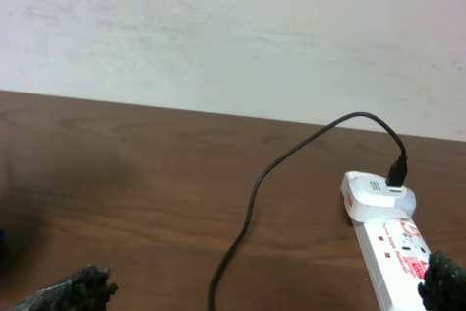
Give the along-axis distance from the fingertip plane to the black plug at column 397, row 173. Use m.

0.260 m

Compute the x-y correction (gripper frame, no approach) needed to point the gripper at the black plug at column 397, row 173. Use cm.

16.0 cm right and 7.7 cm down

